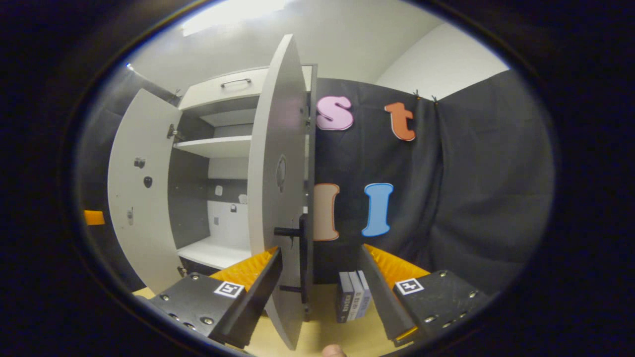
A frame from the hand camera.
Does the camera see the spot at column 225, row 115 from a shorter distance than the spot at column 440, row 215? True or false?
Answer: True
What's the camera's distance to the spot at column 250, row 129 in centimetres? Digits only.
Answer: 67.6
Give the depth of the spot at column 216, row 173 relative to the camera. [centimetres] Digits only.
Answer: 66.9
Give the depth of the spot at column 198, row 157 relative to the camera. [centimetres] Digits only.
Answer: 57.6
i need the depth for the spot at column 227, row 121
[centimetres] Digits only.
Answer: 60.2
